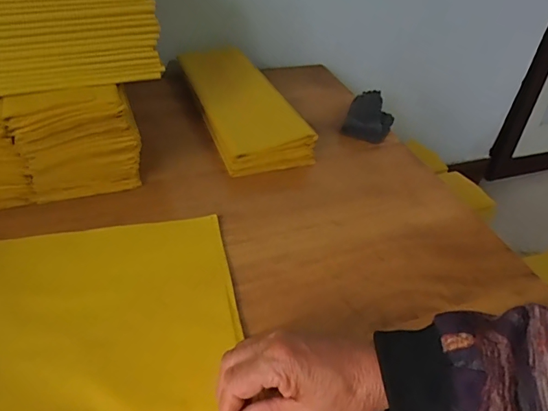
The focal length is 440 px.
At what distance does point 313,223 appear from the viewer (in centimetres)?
54.3

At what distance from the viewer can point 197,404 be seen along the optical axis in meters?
0.355

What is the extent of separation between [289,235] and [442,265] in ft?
0.578

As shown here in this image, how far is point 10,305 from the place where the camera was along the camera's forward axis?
40.8 cm

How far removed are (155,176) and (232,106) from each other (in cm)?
15.6

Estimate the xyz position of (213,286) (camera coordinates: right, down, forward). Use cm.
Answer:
(-6.1, 8.1, 44.5)

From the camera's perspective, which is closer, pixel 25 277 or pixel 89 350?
pixel 89 350

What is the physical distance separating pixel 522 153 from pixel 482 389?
1.420m

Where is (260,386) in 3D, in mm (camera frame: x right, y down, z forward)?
(-9, 121, 297)

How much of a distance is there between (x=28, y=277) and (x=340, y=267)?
0.317m

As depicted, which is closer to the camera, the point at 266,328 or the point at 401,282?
the point at 266,328

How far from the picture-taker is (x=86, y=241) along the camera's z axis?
47.9 centimetres

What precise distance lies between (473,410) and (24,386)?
33.3 cm

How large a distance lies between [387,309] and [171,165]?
34.2cm

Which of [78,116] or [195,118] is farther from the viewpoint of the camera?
[195,118]

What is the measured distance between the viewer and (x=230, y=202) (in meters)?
0.559

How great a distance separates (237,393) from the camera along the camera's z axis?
0.979 ft

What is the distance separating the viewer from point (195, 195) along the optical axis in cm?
56.8

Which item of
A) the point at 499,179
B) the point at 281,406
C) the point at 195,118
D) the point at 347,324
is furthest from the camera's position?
the point at 499,179

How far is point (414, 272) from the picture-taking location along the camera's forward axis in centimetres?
49.1

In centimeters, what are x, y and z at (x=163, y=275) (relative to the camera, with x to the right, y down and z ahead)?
(-11.2, 7.1, 45.1)

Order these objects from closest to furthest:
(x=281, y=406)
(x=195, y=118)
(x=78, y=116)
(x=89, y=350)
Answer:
(x=281, y=406), (x=89, y=350), (x=78, y=116), (x=195, y=118)

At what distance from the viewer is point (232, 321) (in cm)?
41.9
